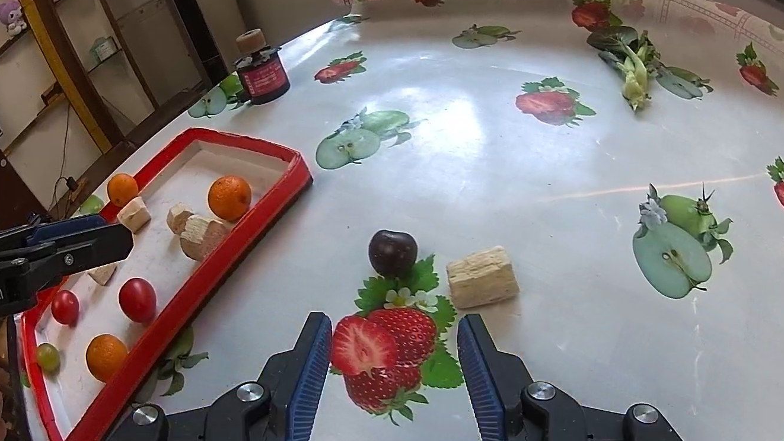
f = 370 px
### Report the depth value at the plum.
That's 202 mm.

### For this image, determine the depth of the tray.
Estimated at 202 mm.

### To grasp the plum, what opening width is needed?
I'd say 28 mm.

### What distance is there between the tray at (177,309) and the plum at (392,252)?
They're about 143 mm apart.

